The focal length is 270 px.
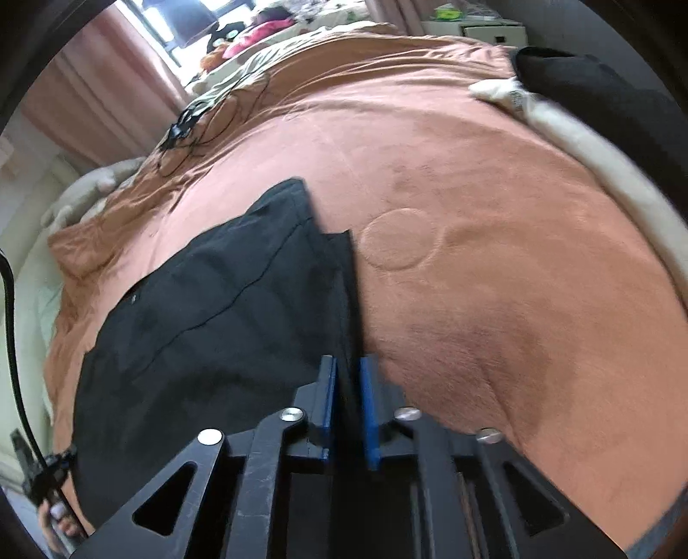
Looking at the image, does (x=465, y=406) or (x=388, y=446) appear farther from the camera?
(x=465, y=406)

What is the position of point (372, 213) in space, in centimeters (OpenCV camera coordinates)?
(1.8, -6.1, 19.1)

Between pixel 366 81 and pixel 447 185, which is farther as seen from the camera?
pixel 366 81

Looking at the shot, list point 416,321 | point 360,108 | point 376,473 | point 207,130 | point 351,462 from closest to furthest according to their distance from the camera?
point 376,473, point 351,462, point 416,321, point 360,108, point 207,130

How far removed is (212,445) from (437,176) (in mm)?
215

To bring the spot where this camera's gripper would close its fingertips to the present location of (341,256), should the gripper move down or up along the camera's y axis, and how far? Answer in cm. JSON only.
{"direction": "up", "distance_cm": 6.2}

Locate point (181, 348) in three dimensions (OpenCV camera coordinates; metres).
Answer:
(-0.131, 0.042, 0.178)

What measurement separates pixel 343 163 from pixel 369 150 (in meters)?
0.030

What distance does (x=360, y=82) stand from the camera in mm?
363

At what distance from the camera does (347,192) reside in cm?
21.3

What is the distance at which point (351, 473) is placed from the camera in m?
0.106

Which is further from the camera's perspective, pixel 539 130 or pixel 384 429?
pixel 539 130

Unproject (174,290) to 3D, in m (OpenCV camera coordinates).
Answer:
(-0.167, -0.004, 0.216)

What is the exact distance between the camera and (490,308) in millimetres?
128

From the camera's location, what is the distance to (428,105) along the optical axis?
242 millimetres

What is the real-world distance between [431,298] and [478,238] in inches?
2.00

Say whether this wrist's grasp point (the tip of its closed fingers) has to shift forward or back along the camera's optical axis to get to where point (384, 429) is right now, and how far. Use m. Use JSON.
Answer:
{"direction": "back", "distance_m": 0.054}

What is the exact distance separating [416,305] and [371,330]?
2.9 centimetres

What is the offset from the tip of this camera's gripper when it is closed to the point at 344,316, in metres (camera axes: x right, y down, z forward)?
(-0.003, -0.025, 0.023)

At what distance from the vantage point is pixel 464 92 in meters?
0.235

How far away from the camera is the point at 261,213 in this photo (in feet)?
0.740

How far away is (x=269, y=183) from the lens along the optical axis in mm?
281

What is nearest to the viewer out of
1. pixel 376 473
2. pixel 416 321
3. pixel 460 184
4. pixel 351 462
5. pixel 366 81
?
pixel 376 473

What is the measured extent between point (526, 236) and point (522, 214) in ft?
0.060

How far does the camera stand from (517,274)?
12.9 centimetres

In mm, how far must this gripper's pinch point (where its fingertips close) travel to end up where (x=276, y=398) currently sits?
49

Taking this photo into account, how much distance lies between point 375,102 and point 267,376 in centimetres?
35.3
